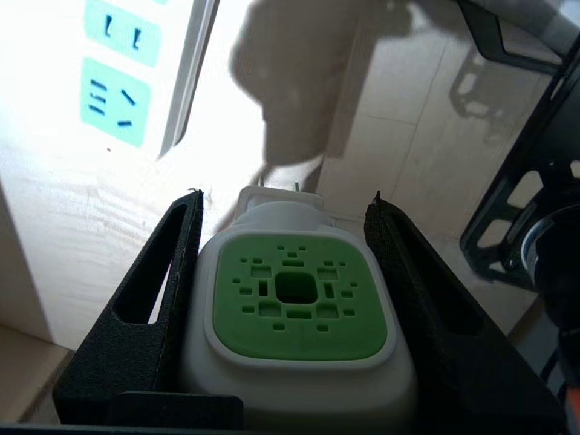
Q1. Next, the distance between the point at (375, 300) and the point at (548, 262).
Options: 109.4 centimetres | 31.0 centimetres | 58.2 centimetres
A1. 31.0 centimetres

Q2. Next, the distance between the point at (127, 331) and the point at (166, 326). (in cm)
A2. 0.7 centimetres.

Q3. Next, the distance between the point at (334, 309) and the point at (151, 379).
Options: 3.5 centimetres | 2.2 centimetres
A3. 3.5 centimetres

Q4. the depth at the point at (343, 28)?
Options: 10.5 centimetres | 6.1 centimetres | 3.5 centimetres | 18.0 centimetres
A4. 18.0 centimetres

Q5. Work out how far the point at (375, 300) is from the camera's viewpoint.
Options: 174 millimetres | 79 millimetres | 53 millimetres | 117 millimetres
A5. 79 millimetres

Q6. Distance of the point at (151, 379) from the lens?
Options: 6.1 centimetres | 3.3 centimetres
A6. 6.1 centimetres

